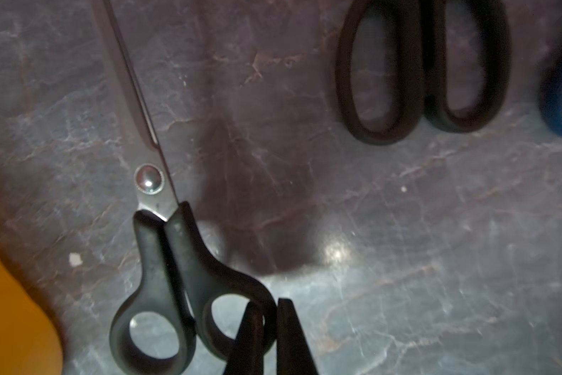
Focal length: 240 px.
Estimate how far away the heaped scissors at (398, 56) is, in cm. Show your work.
Real size ≈ 7.1 cm
Endpoints: (336, 56), (510, 56)
Size in pixels = 510 - 336 = 174 px
Distance = focal length · real size / size in pixels = 240 · 7.1 / 174 = 9.8 cm
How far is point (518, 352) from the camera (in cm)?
12.6
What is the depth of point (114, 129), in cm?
11.4
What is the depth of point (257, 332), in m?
0.07
